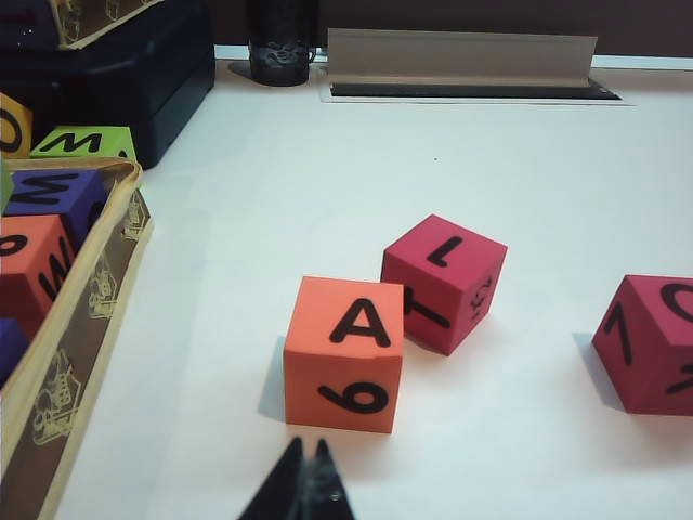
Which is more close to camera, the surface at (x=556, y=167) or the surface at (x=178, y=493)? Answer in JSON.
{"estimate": "surface at (x=178, y=493)"}
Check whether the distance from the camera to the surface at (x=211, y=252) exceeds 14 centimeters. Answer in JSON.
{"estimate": true}
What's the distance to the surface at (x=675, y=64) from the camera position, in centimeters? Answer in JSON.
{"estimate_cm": 76.3}
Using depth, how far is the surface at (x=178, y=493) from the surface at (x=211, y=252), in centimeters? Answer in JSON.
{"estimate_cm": 17.4}
